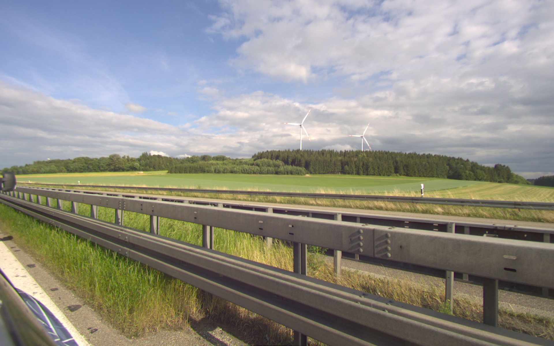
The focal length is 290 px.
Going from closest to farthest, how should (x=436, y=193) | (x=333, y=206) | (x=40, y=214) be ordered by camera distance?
(x=40, y=214) → (x=436, y=193) → (x=333, y=206)

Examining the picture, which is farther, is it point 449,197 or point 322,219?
point 449,197

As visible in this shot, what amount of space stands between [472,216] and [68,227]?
570 inches

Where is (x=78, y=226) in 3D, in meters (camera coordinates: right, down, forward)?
(-3.55, 0.96, 5.26)

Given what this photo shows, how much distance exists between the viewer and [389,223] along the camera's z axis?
34.3ft

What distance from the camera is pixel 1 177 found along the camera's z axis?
531 centimetres

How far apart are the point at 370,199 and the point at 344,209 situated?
1.56 metres

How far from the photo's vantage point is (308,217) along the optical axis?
12.3m

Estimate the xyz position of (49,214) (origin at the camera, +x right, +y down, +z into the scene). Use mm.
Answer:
(-5100, 942, 6565)

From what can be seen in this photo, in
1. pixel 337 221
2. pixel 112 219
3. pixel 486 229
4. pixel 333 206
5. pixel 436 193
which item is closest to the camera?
pixel 112 219

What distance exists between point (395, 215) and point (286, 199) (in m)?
8.54

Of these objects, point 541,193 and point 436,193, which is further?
point 436,193

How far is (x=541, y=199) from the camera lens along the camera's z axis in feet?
38.5

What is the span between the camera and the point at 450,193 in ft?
46.8

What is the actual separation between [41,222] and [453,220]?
13544 mm

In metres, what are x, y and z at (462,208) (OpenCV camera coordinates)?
(8.72, 1.62, 13.23)

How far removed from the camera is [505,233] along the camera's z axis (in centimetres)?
834

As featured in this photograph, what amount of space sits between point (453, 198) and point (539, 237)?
6.55m

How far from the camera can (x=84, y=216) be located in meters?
5.97

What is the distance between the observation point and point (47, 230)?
6.68 metres

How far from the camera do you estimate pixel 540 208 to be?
11.4 metres

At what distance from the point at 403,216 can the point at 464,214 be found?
2.93m

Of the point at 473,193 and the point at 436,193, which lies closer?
the point at 473,193
